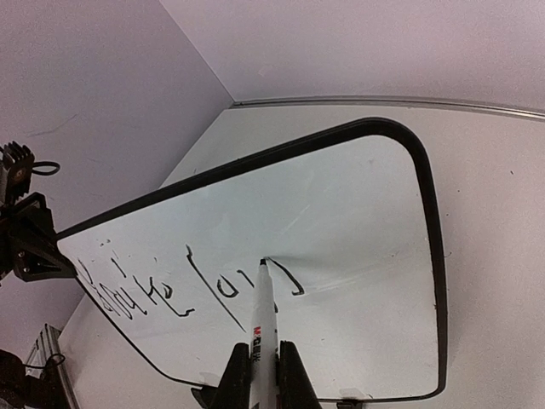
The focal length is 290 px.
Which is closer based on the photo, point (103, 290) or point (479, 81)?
point (103, 290)

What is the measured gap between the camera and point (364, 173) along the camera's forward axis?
104 millimetres

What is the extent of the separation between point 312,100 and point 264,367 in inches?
22.17

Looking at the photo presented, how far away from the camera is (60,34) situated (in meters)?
0.425

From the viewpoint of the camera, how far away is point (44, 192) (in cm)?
48.6

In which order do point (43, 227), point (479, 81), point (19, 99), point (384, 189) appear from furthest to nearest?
point (19, 99), point (479, 81), point (43, 227), point (384, 189)

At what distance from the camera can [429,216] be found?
10.3cm

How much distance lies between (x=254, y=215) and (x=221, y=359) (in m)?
0.156

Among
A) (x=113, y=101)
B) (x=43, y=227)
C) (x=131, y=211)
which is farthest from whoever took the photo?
(x=113, y=101)

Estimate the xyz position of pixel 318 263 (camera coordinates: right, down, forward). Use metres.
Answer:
(0.025, 0.027, 0.134)

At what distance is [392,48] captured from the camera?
0.373m

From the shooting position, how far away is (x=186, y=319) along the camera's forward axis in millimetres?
205

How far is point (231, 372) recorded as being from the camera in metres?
0.074

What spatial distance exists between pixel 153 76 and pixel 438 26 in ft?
1.889

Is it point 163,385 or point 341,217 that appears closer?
point 341,217

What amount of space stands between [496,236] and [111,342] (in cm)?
56.8

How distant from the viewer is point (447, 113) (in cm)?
35.3

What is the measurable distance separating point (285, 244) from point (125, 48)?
2.049 feet

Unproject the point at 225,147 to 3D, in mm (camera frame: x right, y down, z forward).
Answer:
(-84, -119, 596)

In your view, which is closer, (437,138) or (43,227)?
(43,227)

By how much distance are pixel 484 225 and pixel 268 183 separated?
10.10 inches

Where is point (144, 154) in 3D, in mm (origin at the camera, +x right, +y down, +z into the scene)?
(-279, -116, 628)

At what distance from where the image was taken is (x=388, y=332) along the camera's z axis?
144 mm
